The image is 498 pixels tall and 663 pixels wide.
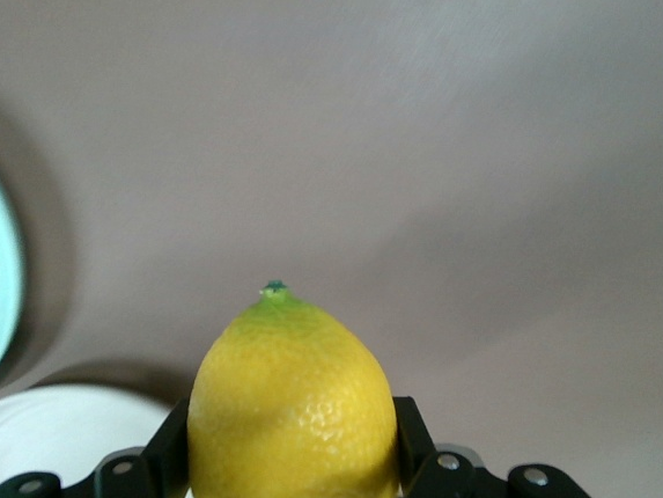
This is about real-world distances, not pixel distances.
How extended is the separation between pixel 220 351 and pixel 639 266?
211 millimetres

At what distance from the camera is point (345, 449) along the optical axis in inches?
4.25

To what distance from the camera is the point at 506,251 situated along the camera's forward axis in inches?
8.69

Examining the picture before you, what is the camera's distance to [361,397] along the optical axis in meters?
0.116

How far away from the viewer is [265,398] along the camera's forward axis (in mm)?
109

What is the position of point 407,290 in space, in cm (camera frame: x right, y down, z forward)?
(3.8, 2.0, 22.3)

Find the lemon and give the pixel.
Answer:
(292, 400)

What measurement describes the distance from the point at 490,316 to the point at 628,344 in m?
0.076

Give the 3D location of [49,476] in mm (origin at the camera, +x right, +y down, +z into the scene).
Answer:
(-67, 54, 105)

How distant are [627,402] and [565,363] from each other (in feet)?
0.141

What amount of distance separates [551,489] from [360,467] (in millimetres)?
43

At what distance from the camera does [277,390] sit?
0.110 m

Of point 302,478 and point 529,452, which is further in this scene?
point 529,452

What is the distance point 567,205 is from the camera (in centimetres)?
21.7

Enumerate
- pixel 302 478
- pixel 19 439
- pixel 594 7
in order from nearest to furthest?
pixel 302 478 < pixel 594 7 < pixel 19 439

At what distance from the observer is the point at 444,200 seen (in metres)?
0.215

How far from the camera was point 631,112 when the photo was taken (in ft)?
0.688

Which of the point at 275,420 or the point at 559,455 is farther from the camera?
the point at 559,455
